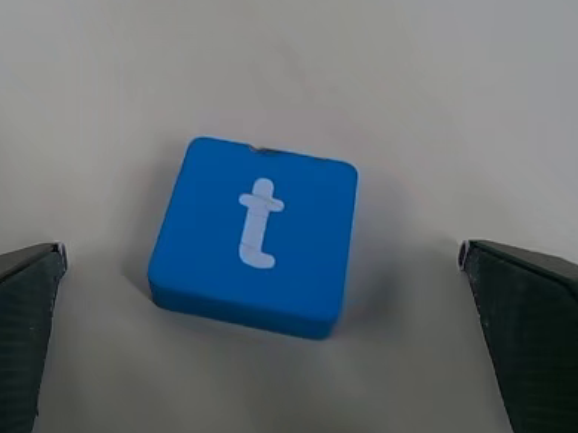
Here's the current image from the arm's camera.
| camera-to-blue square tile distance | 9 centimetres. |
| breadth of the blue square tile | 3 centimetres. |
